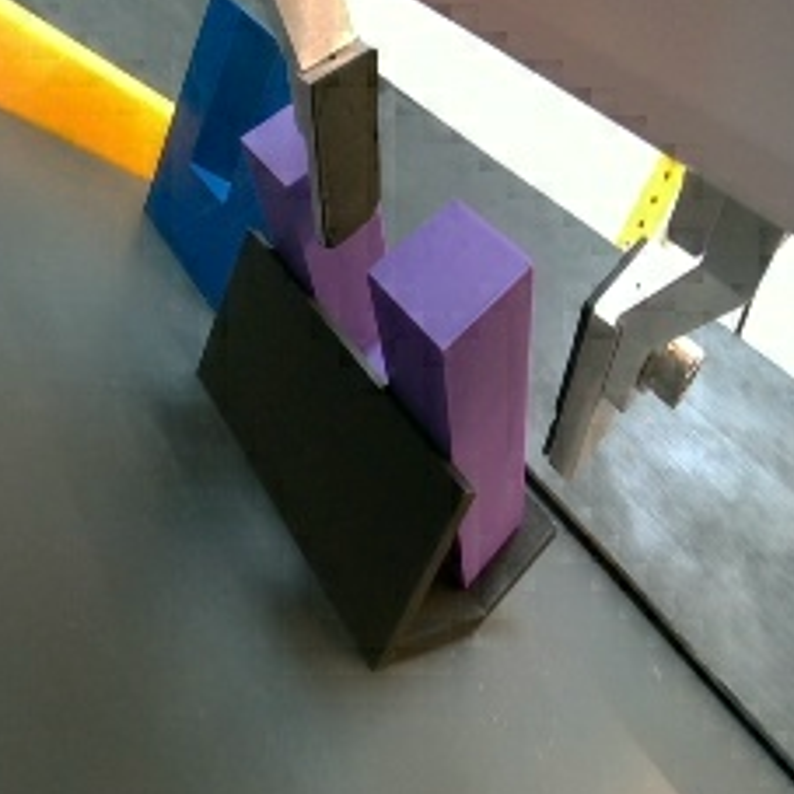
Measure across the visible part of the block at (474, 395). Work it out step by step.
Real span ≈ 3.7 cm
Edge pixels: (400, 395), (526, 395)
Apparent span = 526 - 400 = 126 px
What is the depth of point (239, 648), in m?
0.132
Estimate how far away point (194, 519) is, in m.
0.155
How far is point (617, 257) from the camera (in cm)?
47.3
